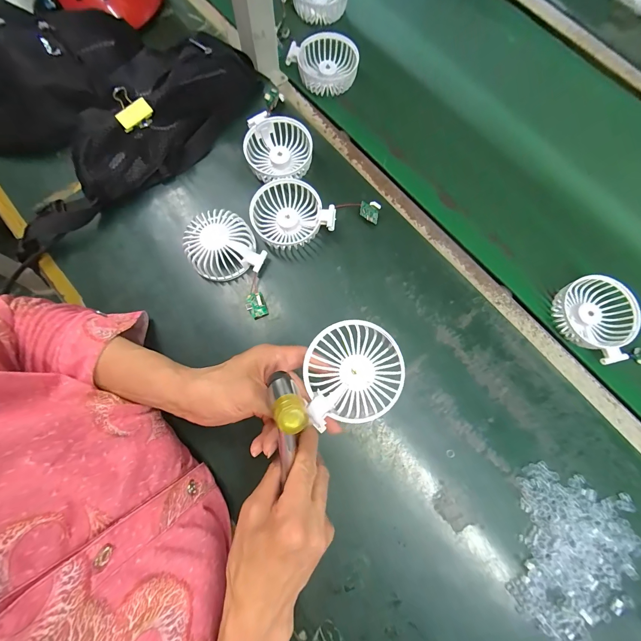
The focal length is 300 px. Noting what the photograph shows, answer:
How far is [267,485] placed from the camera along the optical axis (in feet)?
0.814

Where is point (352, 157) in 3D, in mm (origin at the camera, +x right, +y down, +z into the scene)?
(47, -234, 432)

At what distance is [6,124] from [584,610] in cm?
91.8

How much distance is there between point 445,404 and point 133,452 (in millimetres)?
323

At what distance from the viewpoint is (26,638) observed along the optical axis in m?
0.153

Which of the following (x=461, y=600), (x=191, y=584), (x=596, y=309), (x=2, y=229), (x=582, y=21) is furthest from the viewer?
(x=2, y=229)

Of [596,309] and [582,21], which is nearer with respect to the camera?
[596,309]

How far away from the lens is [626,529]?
0.323 metres

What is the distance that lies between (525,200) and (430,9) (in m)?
0.426

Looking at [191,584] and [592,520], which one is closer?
[191,584]

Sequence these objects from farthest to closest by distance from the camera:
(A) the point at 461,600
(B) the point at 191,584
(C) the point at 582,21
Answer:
(C) the point at 582,21
(A) the point at 461,600
(B) the point at 191,584

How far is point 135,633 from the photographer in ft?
0.647

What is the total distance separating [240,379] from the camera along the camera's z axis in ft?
0.833

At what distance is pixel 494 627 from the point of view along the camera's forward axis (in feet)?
1.007

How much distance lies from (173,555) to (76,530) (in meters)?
0.080

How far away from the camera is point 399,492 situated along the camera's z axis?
13.30 inches

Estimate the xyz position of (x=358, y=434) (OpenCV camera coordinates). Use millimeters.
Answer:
(44, 133, 352)

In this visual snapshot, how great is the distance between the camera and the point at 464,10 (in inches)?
21.93

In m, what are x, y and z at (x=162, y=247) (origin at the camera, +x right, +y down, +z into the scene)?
(-0.209, -0.097, 0.399)

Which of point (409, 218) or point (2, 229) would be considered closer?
point (409, 218)

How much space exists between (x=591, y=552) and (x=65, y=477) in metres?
0.489

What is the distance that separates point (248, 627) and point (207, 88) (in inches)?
22.35

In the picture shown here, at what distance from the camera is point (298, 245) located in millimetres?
392
